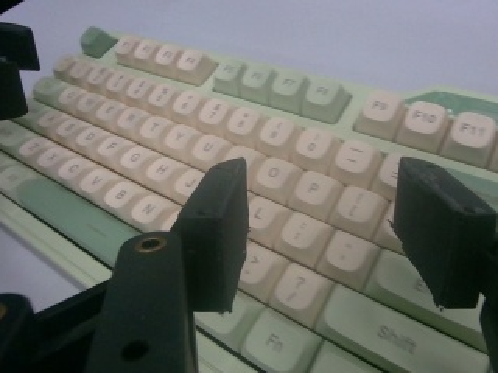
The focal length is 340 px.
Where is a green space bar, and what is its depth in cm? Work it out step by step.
Position in the image: (89, 226)
Endpoints: (65, 234), (85, 200)
Size in the image = sqrt((85 - 65)**2 + (234 - 200)**2) = 39 px
Physical size ~ 1.7 cm
Depth = focal length * physical size / size in the image = 340 * 1.7 / 39 = 14.8 cm
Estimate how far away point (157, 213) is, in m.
0.144
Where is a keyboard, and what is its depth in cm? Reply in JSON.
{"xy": [151, 109], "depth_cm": 18.5}
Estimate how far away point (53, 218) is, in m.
0.156
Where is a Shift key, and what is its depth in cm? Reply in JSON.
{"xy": [371, 330], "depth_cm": 10.4}
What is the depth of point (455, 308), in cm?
7.7
